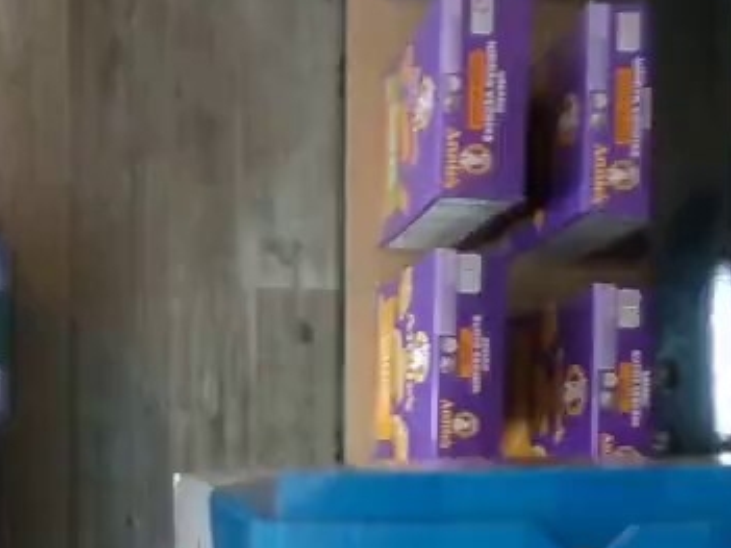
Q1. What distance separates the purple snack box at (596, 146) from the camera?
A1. 31.6 inches

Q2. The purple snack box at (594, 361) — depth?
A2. 31.6 inches

